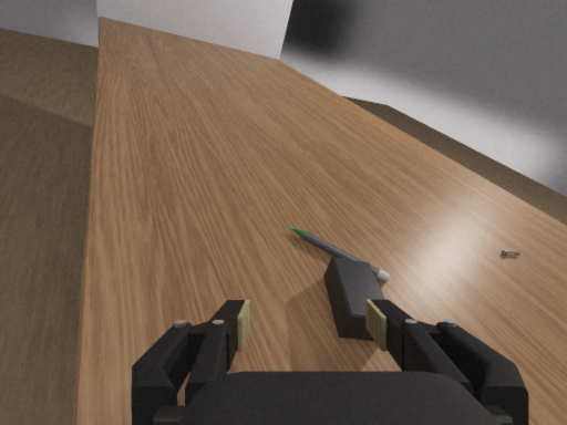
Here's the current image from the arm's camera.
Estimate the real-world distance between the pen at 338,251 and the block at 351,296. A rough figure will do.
Estimated: 7 cm.
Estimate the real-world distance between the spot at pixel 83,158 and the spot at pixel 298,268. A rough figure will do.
Estimated: 172 cm.
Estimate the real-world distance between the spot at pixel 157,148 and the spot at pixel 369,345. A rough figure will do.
Estimated: 31 cm.
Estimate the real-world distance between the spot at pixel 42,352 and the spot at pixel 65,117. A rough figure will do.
Estimated: 165 cm.
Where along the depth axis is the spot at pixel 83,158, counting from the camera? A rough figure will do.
Its depth is about 160 cm.
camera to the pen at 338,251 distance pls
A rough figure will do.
The pen at 338,251 sits about 28 cm away.
